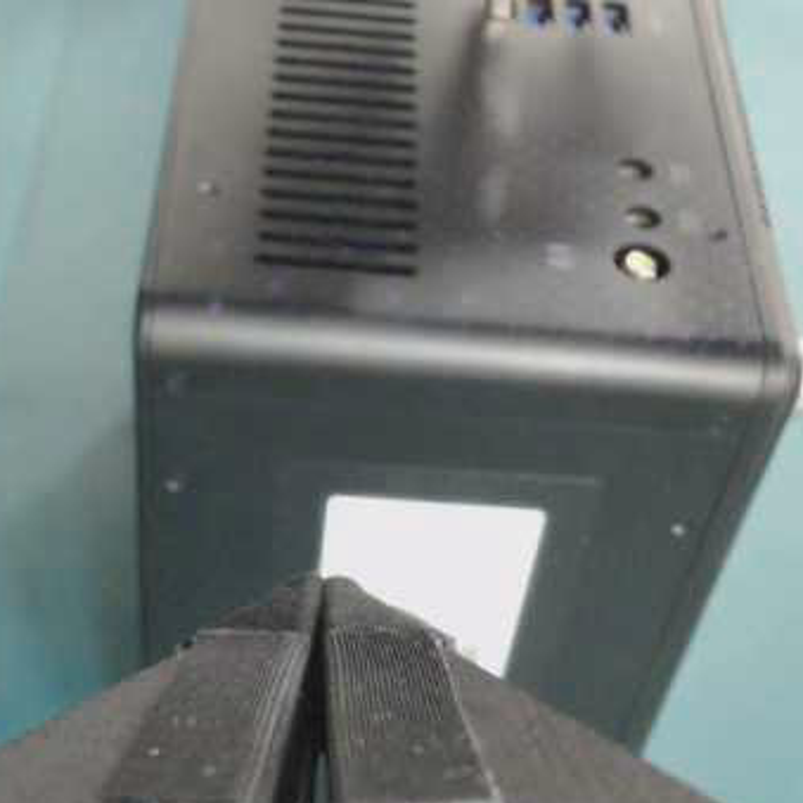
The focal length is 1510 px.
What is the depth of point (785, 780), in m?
0.45
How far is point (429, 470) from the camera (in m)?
0.28
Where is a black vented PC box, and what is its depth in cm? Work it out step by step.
Pixel: (472, 361)
Endpoints: (138, 371), (801, 371)
Apparent size = 801 − 138 = 663 px
Physical size ≈ 11.8 cm
Depth = focal length × physical size / apparent size = 1510 × 11.8 / 663 = 26.9 cm
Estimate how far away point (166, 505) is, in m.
0.29
